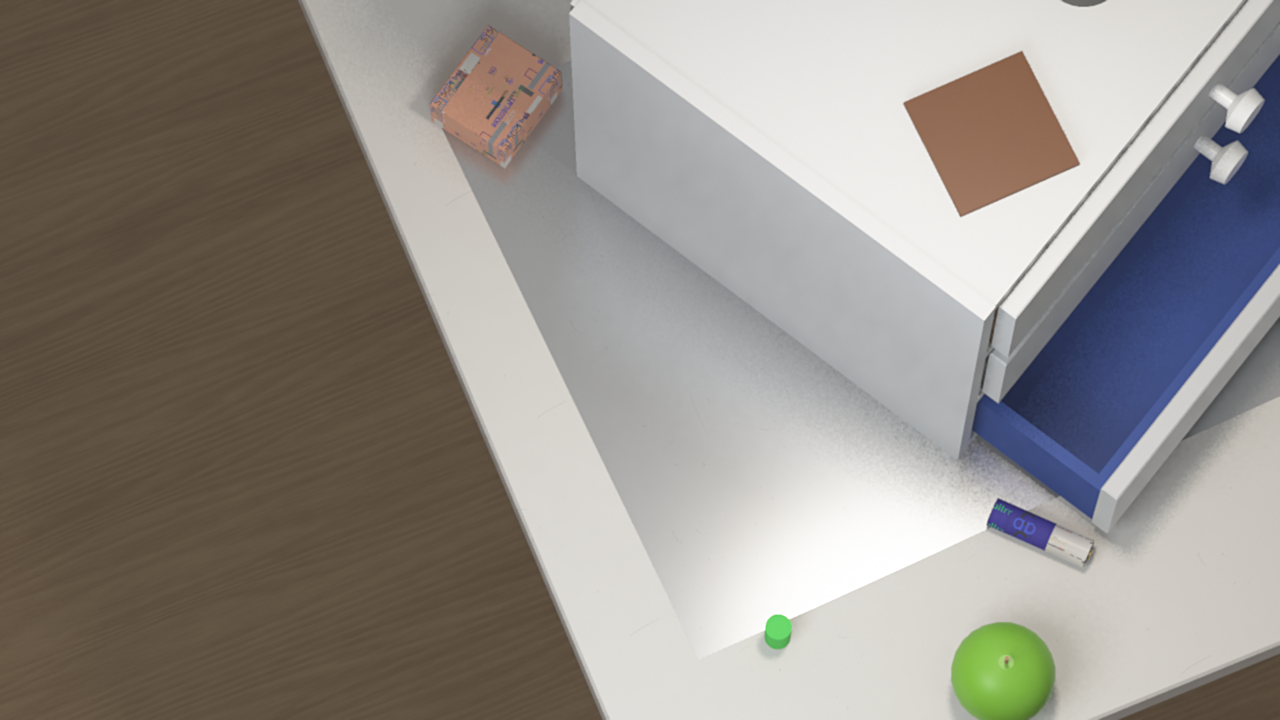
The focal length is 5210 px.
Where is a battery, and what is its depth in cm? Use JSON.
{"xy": [1040, 532], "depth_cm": 318.7}
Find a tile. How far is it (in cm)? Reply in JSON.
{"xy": [991, 134], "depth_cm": 298.1}
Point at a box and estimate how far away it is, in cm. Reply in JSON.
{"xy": [496, 96], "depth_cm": 325.9}
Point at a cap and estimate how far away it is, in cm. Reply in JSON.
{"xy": [778, 631], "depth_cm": 316.2}
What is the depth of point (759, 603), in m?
3.193
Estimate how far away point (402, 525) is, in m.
4.005
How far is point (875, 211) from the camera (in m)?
2.973
